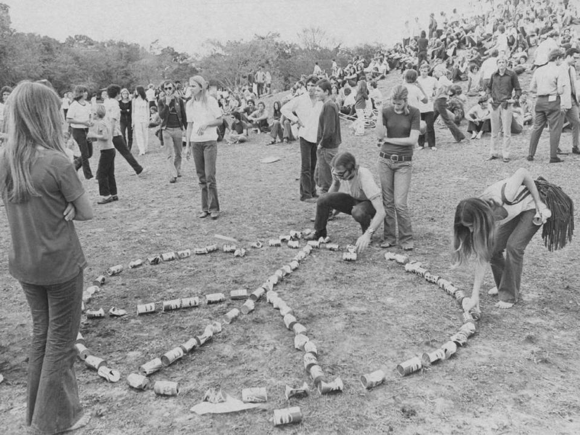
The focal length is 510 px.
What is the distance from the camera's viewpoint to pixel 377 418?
11.5 feet

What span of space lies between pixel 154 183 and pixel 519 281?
8642 millimetres

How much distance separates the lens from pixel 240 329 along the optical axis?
196 inches

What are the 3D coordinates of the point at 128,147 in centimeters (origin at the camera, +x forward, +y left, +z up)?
(1611, 508, 221)

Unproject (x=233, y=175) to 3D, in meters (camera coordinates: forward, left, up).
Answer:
(12.77, 1.41, 1.06)

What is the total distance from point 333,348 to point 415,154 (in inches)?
388

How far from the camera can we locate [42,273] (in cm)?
328

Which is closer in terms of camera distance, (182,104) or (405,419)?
(405,419)

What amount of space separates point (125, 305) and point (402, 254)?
3.56 m

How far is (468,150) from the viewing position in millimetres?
13031

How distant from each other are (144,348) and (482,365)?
294cm

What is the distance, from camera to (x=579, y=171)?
33.3 ft

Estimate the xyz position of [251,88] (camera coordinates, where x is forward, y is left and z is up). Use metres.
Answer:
(36.59, 2.79, 9.27)

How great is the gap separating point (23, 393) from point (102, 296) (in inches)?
77.3

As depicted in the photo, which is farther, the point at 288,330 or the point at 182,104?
the point at 182,104

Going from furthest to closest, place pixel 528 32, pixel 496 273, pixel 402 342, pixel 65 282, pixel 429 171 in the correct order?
pixel 528 32, pixel 429 171, pixel 496 273, pixel 402 342, pixel 65 282

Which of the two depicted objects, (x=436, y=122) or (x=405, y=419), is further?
(x=436, y=122)

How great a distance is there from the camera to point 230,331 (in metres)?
4.93

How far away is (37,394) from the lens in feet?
11.3

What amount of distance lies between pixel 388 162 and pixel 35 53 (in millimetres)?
51086

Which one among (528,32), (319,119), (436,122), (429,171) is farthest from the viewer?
(528,32)

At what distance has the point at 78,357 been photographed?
4.45 metres

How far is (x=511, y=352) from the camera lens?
4367 mm
